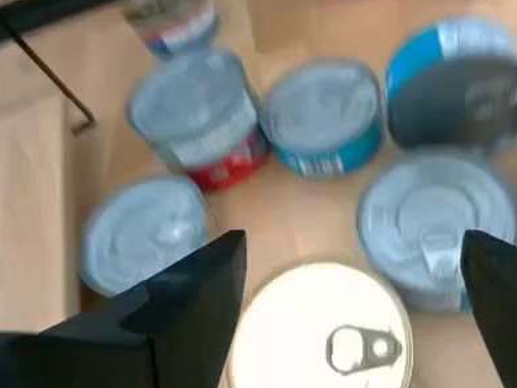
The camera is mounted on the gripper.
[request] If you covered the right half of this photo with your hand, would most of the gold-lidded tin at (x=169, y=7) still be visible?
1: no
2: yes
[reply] 2: yes
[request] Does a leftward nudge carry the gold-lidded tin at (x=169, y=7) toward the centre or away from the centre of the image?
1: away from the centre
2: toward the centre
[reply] 1: away from the centre
